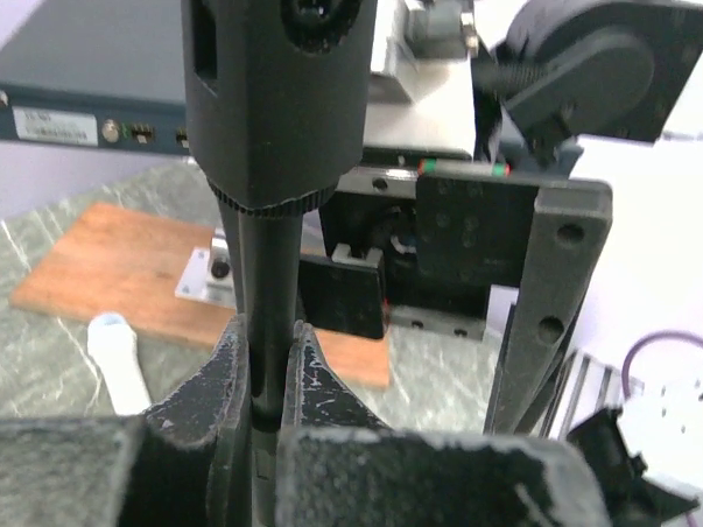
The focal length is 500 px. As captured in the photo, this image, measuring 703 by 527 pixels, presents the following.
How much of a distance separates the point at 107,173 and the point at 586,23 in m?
0.73

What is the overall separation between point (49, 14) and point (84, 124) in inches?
5.81

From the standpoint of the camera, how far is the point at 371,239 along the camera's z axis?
21.9cm

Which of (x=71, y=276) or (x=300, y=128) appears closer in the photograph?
(x=300, y=128)

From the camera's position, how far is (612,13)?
208 mm

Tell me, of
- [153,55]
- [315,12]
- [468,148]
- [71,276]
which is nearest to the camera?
[315,12]

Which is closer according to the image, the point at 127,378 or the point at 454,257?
the point at 454,257

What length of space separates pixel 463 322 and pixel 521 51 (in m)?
0.12

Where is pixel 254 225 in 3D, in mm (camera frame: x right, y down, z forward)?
(-17, -7, 86)

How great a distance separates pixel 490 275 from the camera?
0.638 feet

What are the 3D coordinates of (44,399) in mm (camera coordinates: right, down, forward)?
(-297, 132, 455)

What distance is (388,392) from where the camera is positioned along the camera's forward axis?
0.58 m

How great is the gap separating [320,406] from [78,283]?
0.58m

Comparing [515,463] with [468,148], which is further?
[468,148]

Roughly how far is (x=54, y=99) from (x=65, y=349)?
308 mm

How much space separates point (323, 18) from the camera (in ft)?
0.21

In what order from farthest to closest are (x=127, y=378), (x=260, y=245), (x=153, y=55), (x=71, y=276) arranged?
1. (x=71, y=276)
2. (x=127, y=378)
3. (x=153, y=55)
4. (x=260, y=245)

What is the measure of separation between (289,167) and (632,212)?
65.5 centimetres

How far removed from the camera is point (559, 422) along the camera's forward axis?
620 millimetres

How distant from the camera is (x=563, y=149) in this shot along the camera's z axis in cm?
23.8

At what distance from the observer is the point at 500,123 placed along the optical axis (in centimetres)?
23.5

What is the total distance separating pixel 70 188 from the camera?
2.332 feet

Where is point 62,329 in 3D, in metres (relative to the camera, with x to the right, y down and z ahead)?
(-0.320, 0.073, 0.525)
